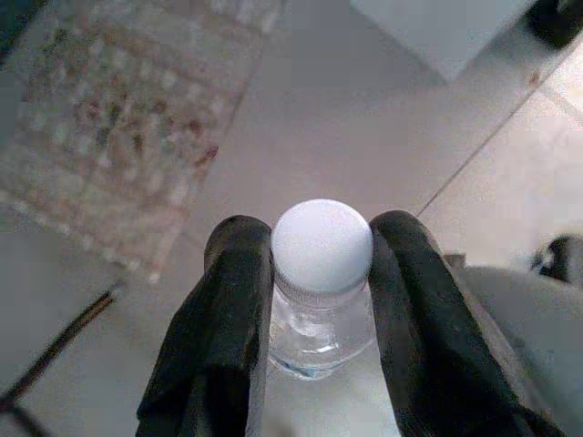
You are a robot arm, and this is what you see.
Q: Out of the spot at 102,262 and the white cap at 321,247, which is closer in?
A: white cap at 321,247
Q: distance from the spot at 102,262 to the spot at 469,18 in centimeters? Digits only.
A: 71.1
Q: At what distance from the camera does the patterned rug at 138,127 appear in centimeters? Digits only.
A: 67.8
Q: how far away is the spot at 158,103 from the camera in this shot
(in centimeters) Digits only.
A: 67.0
